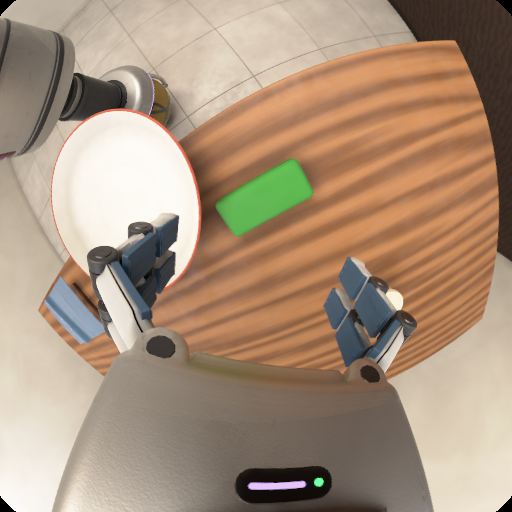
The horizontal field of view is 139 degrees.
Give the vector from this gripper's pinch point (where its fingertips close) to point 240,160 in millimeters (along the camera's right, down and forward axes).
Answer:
(-24, -142, 130)

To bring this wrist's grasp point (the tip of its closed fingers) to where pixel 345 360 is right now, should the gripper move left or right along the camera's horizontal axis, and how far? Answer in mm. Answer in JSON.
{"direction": "right", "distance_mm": 53}

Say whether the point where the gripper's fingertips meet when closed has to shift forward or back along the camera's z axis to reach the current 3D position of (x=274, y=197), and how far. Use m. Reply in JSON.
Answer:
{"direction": "forward", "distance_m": 0.124}

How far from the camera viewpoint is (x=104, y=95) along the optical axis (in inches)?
16.49

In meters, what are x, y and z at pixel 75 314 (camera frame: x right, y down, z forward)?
(-0.536, 0.174, 0.450)

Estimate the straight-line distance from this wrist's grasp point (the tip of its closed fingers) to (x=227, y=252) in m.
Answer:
0.203

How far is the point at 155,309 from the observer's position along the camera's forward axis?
0.412 m

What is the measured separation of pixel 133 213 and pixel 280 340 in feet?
1.275

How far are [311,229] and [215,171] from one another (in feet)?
0.560

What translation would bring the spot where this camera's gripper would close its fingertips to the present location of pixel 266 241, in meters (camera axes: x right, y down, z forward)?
(0.015, -0.030, 0.186)

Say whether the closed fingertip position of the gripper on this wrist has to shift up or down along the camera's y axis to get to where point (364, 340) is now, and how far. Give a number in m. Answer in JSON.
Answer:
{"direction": "down", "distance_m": 0.045}

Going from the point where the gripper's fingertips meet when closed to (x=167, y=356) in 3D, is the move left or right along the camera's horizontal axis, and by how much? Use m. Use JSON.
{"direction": "left", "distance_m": 0.024}

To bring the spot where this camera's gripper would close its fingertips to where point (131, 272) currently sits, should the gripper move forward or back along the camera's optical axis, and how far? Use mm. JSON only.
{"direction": "back", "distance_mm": 66}

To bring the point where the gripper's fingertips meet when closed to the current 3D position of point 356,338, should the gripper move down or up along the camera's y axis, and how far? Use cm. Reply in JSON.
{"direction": "down", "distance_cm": 4.2}

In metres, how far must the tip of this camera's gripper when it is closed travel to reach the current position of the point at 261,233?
0.185

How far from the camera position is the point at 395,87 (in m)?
0.205

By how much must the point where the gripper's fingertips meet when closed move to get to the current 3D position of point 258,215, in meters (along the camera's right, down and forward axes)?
(0.001, -0.062, 0.136)

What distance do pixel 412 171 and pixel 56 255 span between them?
7.339 feet

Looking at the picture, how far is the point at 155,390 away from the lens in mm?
35

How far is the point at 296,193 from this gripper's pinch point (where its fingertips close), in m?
0.159
